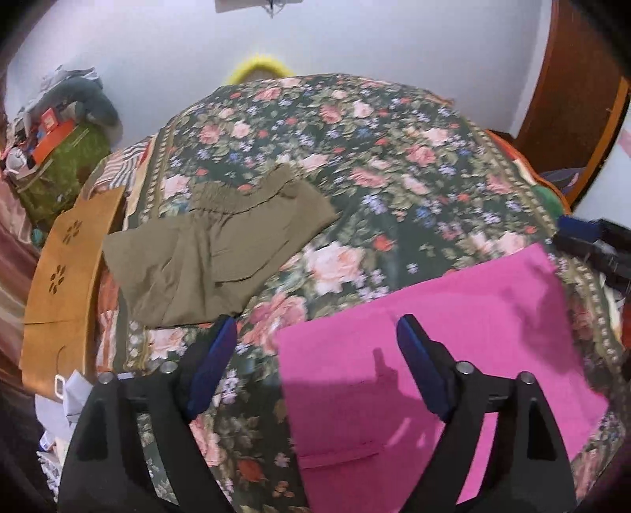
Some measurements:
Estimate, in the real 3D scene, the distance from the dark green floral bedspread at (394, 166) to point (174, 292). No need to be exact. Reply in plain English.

approx 358 mm

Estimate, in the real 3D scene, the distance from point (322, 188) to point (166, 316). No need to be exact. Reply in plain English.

approx 258 mm

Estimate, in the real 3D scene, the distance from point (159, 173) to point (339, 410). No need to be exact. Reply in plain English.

approx 483 mm

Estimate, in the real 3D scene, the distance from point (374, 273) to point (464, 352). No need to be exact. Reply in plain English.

approx 114 mm

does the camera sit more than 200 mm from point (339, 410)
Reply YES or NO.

NO

